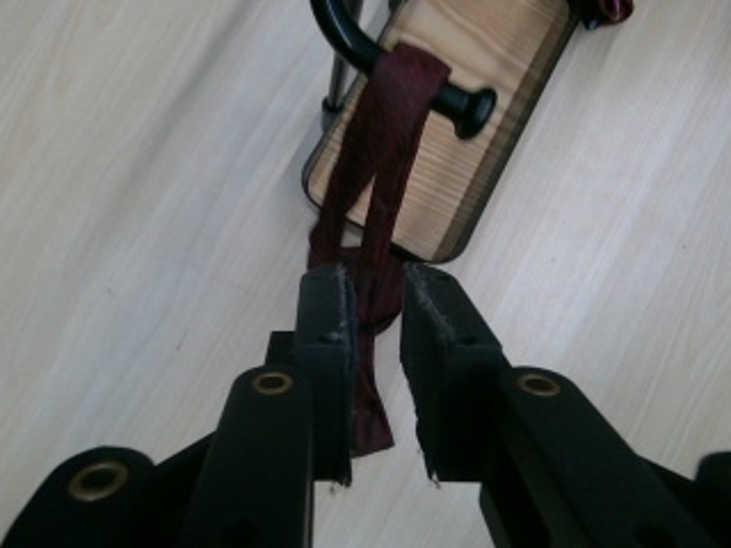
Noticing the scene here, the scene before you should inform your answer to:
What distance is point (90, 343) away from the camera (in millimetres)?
280

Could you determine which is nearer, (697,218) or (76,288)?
(76,288)

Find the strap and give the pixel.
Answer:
(394, 126)

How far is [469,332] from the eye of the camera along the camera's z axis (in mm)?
82

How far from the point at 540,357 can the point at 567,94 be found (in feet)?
0.542

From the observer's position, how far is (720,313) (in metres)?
0.317

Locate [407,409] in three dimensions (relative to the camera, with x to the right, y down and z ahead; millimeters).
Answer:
(24, 80, 294)

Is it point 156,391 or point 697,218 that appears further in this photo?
point 697,218

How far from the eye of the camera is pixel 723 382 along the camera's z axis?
313mm

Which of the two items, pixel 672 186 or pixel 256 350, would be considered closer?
pixel 256 350

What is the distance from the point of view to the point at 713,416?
0.311 meters

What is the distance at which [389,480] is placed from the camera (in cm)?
29.0

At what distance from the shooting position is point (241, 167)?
0.973 feet

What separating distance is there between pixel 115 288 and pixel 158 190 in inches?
2.52

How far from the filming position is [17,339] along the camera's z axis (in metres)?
0.276

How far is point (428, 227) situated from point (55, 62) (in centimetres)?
25.0

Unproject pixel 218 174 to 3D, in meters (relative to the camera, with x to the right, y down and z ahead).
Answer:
(-0.089, -0.060, 0.295)

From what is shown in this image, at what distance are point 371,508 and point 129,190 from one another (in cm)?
23.6
